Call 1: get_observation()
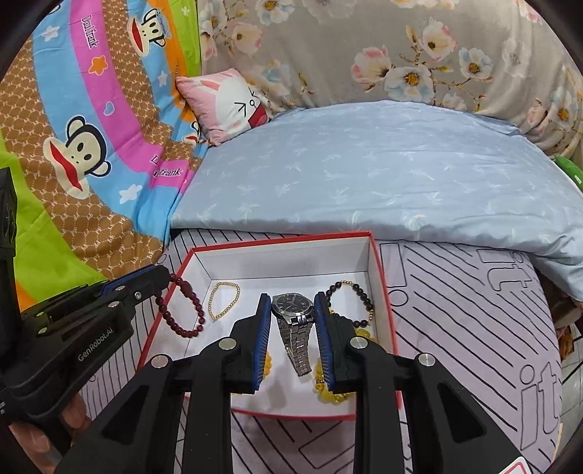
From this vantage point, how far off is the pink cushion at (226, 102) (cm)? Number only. 73.2
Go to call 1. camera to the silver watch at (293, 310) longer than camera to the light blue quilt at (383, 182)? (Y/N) N
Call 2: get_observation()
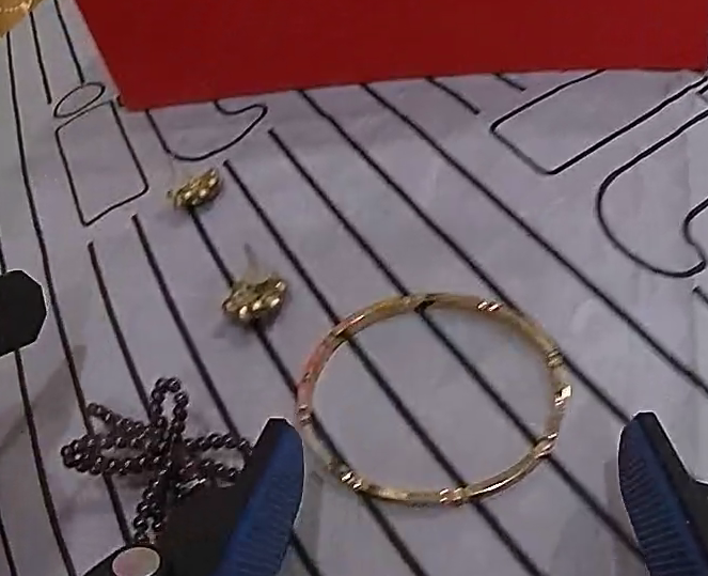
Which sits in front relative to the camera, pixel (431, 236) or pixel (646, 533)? pixel (646, 533)
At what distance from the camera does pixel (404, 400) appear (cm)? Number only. 15.3
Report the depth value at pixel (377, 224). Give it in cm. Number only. 18.8
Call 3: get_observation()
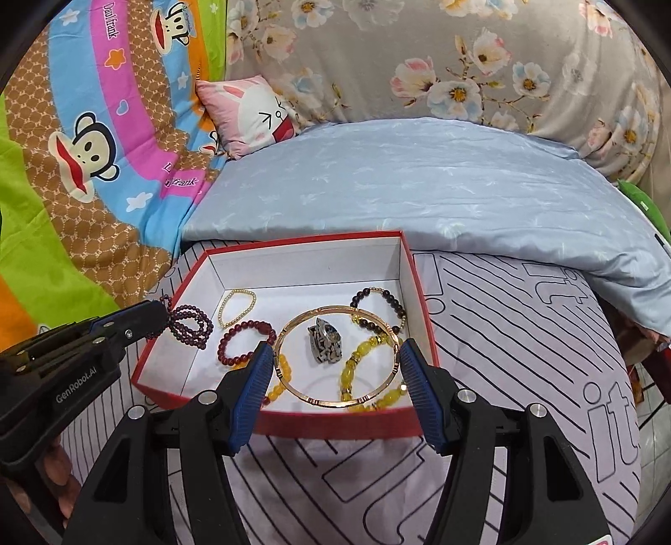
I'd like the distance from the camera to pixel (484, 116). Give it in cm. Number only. 75.0
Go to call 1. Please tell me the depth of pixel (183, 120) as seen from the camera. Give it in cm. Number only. 68.6
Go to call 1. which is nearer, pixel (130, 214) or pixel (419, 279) pixel (419, 279)
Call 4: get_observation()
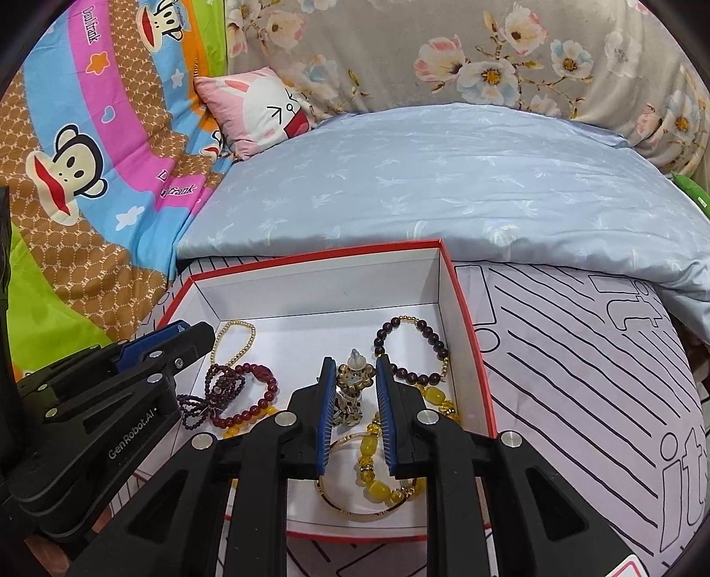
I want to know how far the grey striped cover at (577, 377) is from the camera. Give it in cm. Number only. 15.1
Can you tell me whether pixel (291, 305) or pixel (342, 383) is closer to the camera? pixel (342, 383)
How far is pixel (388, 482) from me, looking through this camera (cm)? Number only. 13.6
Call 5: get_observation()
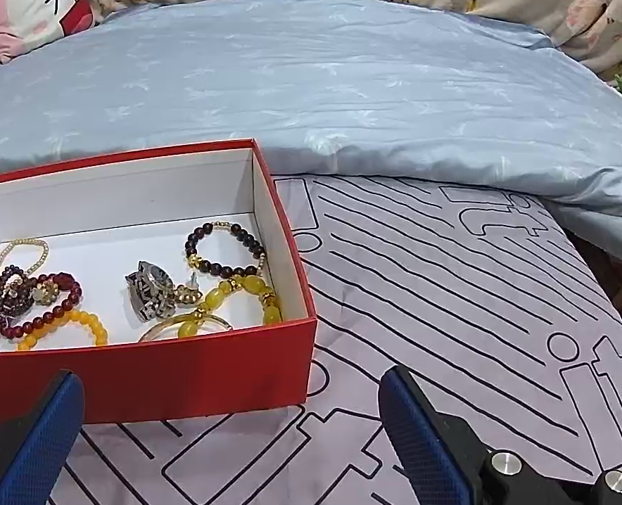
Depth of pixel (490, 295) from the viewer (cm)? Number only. 29.2
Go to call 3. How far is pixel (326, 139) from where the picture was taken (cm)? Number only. 79.0
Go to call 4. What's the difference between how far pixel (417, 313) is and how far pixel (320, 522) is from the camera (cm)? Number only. 10.7
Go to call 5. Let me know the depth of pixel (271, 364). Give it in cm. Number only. 19.2
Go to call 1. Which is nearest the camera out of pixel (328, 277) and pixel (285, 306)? pixel (285, 306)
